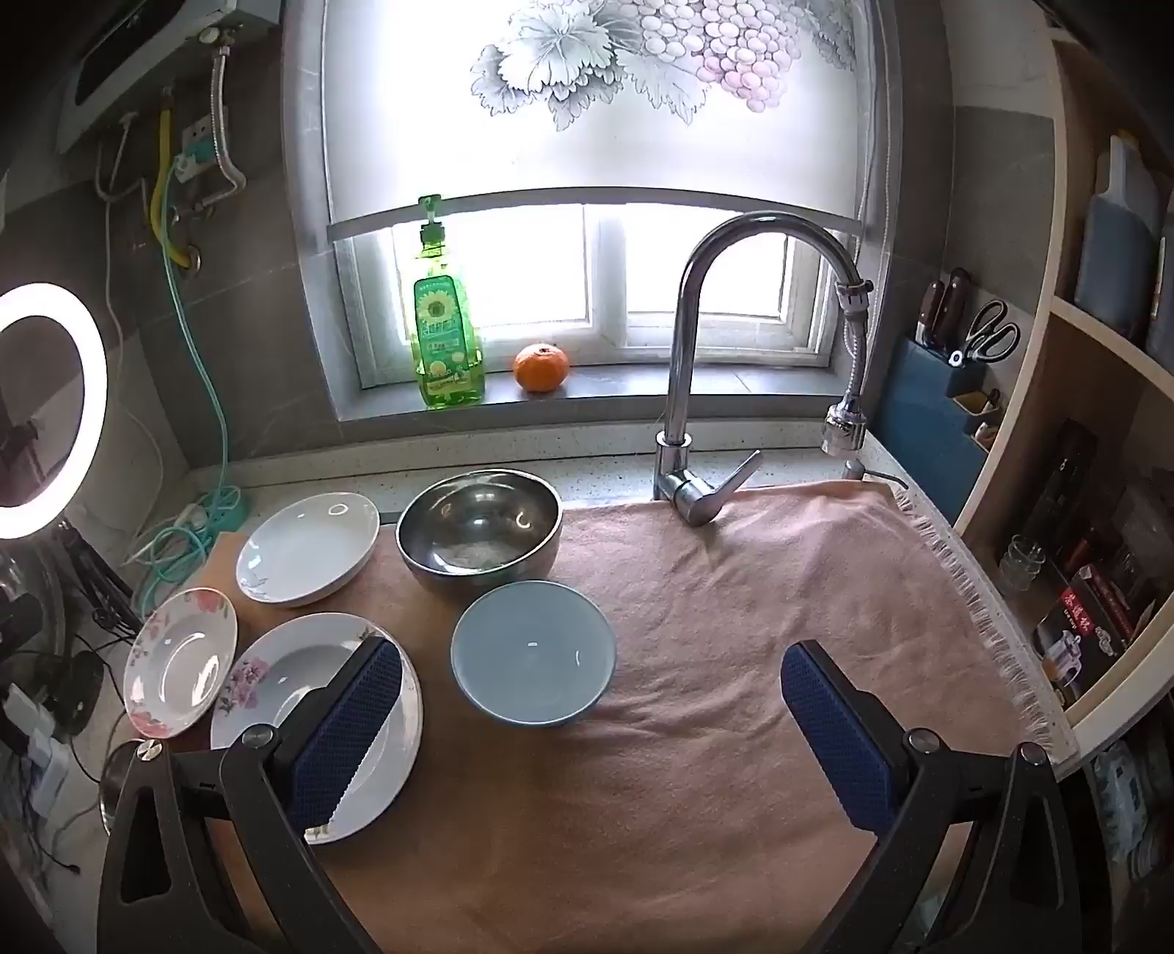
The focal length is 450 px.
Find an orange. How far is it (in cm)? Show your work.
Pixel: (540, 365)
Opposite edges: (513, 368), (569, 368)
Size in the image = 569 - 513 = 56 px
Actual size: about 7.5 cm
Depth = focal length * actual size / size in the image = 450 * 7.5 / 56 = 60.3 cm
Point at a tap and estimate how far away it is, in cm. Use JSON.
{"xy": [698, 501], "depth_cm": 44.6}
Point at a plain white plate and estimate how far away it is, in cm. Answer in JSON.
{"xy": [315, 544], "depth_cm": 45.1}
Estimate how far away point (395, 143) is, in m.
0.39
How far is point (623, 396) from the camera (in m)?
0.60
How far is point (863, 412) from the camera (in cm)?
62.7
